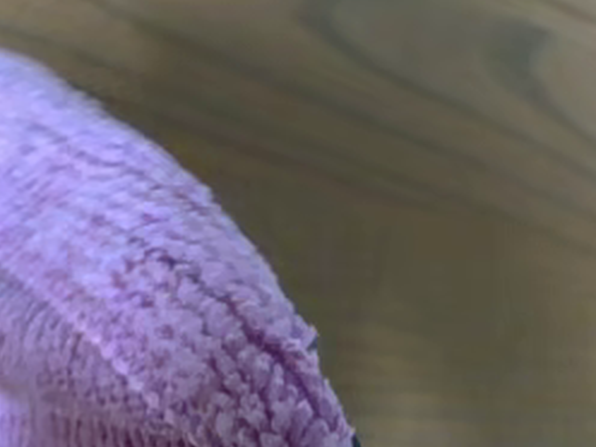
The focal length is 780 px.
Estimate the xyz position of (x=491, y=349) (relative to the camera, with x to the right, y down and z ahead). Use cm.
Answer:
(7.9, 5.1, 32.3)

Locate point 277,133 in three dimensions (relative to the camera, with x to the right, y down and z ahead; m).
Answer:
(-0.008, -0.035, 0.298)

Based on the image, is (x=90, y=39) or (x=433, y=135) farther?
(x=433, y=135)

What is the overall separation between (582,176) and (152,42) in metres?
0.200

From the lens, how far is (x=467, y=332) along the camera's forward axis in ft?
1.047

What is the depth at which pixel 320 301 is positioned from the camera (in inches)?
11.66

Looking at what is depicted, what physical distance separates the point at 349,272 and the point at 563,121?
13.0cm

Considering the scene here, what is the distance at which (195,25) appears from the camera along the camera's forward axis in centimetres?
29.1

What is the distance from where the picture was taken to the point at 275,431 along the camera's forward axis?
85mm

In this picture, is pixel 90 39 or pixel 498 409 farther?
pixel 498 409

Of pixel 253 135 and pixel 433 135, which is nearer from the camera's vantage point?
pixel 253 135

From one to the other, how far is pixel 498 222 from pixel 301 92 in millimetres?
102

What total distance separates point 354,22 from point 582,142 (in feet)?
0.401

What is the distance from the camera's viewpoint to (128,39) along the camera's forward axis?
280 millimetres

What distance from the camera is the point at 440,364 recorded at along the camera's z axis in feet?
1.025

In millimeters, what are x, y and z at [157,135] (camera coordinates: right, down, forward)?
(-51, -32, 280)

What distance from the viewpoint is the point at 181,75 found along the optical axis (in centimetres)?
28.6

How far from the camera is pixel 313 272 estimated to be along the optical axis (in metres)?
0.297

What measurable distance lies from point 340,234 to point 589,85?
0.151 meters

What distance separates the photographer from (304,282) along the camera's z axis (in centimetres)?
29.4

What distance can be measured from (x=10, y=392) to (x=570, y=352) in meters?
0.233
